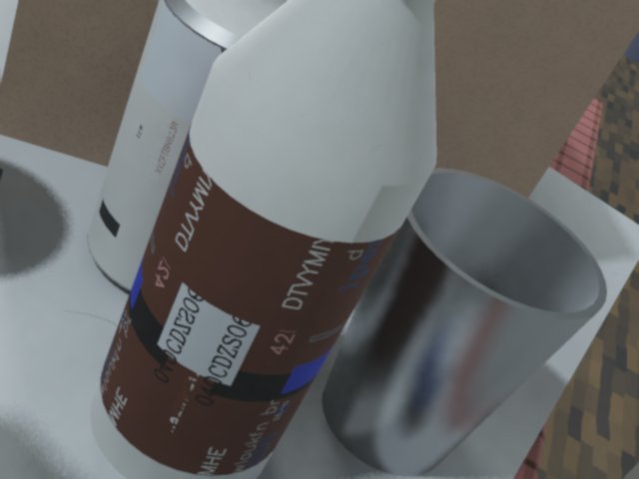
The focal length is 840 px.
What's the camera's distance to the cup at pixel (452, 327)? The cup at pixel (452, 327) is at a depth of 27.3 centimeters.
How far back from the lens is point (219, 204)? From where the picture was taken, point (219, 204) is about 21.9 centimeters away.
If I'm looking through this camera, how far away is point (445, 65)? The depth at point (445, 65) is 38.6 centimeters.
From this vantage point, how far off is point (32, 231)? The estimated depth of point (32, 231) from the camera is 35.2 centimeters.
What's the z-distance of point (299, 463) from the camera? The camera is separated from point (299, 463) by 31.1 centimeters.
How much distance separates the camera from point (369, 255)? Point (369, 255) has a depth from the camera of 23.1 centimeters.
